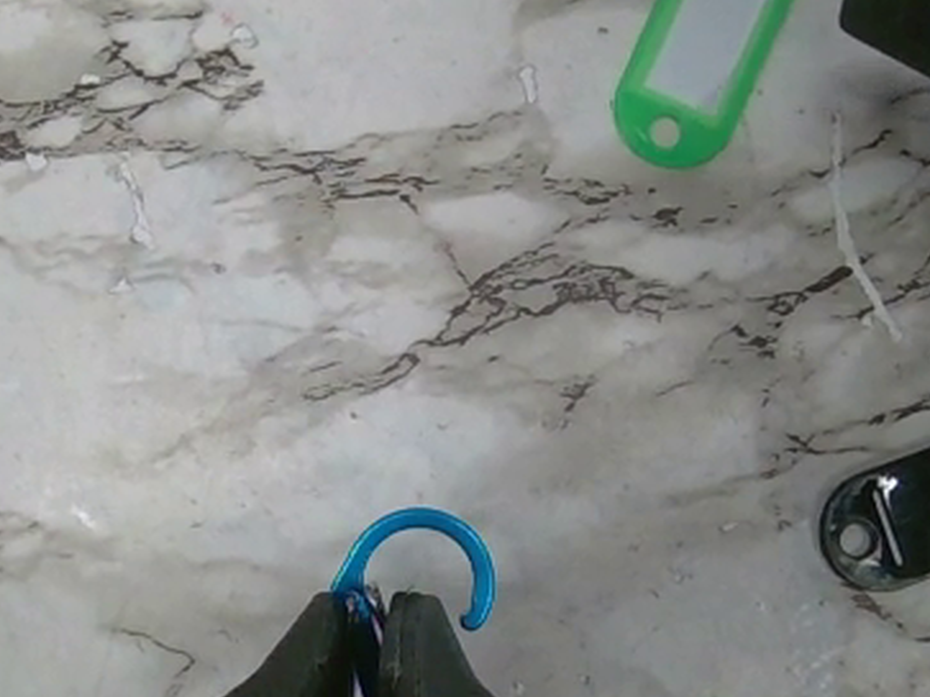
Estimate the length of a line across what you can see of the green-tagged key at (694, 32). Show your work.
True size ≈ 2.2 cm
Opposite edges: (650, 12), (762, 63)
Size in pixels = sqrt((762 - 650)^2 + (63 - 12)^2) = 123 px
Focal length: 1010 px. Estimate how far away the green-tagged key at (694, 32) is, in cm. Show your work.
Distance from the camera = focal length * true size / size in pixels = 1010 * 2.2 / 123 = 18.1 cm
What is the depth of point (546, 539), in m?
0.179
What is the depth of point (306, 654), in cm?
11.5
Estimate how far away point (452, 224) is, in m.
0.180
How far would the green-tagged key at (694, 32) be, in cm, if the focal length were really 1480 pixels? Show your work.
Distance from the camera = focal length * true size / size in pixels = 1480 * 2.2 / 123 = 26.5 cm
